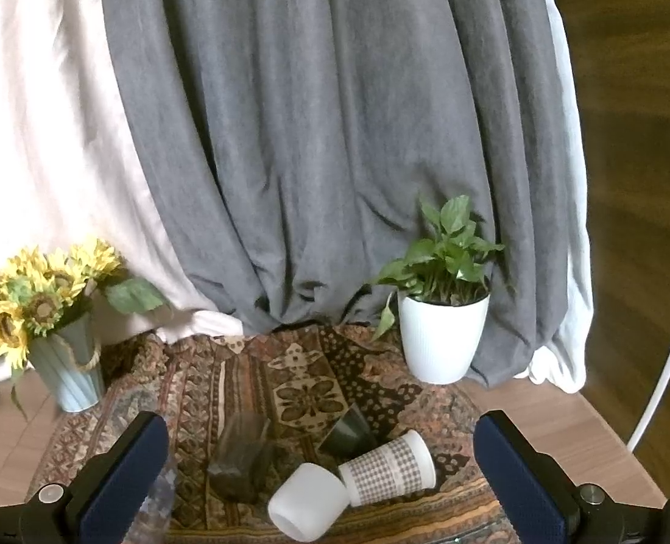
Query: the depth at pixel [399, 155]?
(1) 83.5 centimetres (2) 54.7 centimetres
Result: (2)
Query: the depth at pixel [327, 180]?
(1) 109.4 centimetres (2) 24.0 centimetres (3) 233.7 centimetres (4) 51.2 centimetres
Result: (4)
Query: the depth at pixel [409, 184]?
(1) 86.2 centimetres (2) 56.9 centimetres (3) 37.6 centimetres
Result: (2)
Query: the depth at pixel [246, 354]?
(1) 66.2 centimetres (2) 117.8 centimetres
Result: (1)
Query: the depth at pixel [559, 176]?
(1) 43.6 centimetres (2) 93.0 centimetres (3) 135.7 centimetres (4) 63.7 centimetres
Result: (1)
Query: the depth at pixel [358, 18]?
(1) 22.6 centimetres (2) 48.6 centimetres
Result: (2)
